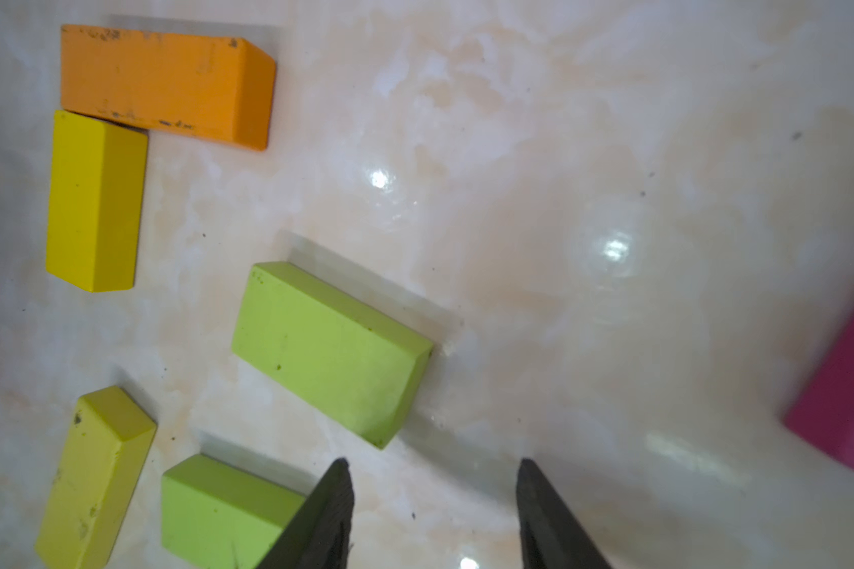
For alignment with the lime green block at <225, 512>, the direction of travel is left.
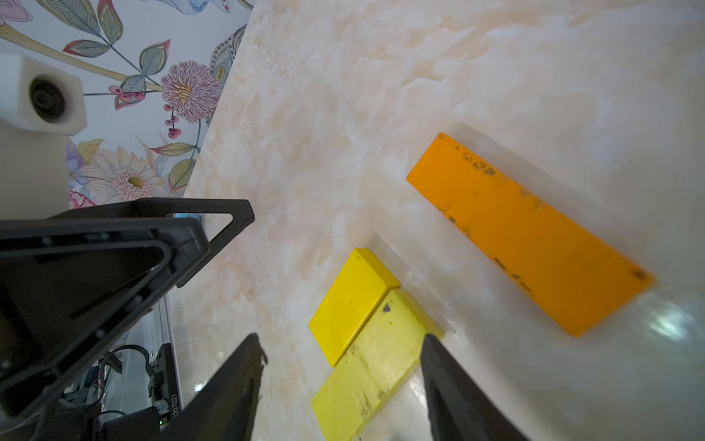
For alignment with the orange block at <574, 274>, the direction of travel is right.
